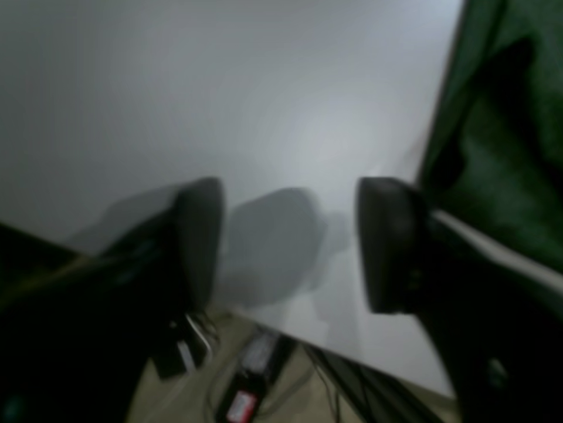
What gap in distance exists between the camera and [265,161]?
0.12 metres

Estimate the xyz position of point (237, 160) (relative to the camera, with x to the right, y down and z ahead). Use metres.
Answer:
(-0.016, -0.019, 0.119)

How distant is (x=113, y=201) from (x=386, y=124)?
0.11 metres

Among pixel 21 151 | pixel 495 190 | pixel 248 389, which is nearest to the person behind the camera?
pixel 21 151

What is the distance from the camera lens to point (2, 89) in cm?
10.3

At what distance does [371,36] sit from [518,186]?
0.10 metres

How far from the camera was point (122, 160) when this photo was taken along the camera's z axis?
0.11m

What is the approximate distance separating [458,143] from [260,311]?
0.12 metres

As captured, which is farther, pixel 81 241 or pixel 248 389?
pixel 248 389

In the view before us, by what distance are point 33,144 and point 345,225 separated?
0.364ft

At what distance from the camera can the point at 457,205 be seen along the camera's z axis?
0.14 meters

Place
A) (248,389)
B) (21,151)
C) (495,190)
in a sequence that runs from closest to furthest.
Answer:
(21,151) < (495,190) < (248,389)

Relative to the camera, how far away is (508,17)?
0.486 ft

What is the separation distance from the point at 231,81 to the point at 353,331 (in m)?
0.11

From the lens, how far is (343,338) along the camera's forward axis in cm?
12.9

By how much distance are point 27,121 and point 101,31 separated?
0.04 meters

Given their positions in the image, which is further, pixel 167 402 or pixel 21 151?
pixel 167 402

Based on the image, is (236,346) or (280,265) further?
(236,346)

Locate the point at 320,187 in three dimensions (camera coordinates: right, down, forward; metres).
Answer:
(0.016, -0.009, 0.127)

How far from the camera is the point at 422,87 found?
13.7 centimetres

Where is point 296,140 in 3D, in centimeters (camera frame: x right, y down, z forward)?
(0.6, -2.8, 12.5)

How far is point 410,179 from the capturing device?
13.6 centimetres

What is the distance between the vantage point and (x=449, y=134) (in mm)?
140
